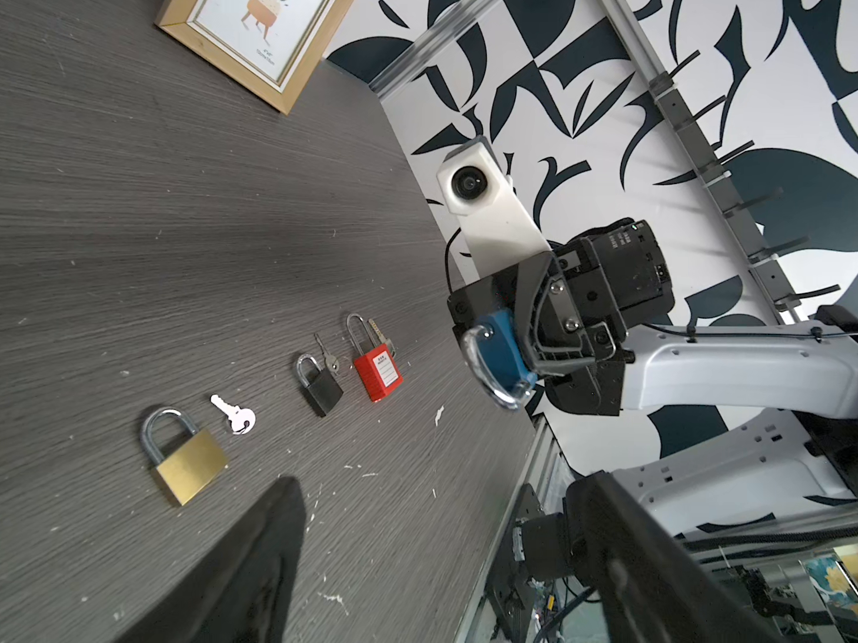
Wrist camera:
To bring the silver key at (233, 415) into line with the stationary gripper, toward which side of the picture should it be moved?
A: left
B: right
B
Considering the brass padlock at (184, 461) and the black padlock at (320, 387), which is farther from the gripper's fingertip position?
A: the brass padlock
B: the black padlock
B
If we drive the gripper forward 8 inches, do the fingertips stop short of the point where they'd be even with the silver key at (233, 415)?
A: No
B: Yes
A
